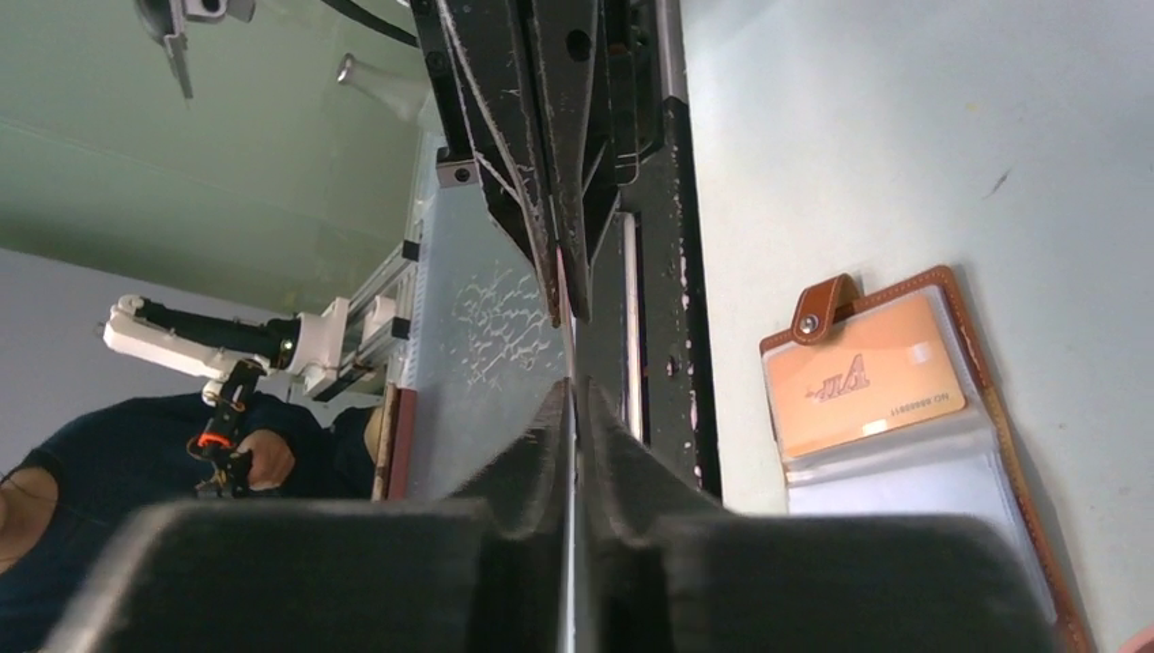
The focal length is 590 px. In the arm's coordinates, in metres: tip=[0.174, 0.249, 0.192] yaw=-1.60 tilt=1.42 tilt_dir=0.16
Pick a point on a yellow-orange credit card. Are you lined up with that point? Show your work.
Yellow-orange credit card: pixel (863, 384)
Where the gripper would land if it went straight down: (902, 473)
Error right in the picture ≈ -0.007 m
Error up in the picture ≈ 0.042 m
Picture right, in the arm's axes = (cos(yaw), sin(yaw)) = (cos(-1.60), sin(-1.60)) = (-0.029, -1.000)
Picture up, in the arm's axes = (-sin(yaw), cos(yaw)) = (1.000, -0.029)
Move = error right · picture right + error up · picture up = -0.007 · (-0.029, -1.000) + 0.042 · (1.000, -0.029) = (0.042, 0.006) m
Goal = tip + move = (0.174, 0.249) + (0.042, 0.006) = (0.216, 0.255) m
Distance to move = √(0.042² + 0.006²) = 0.042 m
Lined up (within 0.02 m)? 0.042 ≥ 0.02, so no
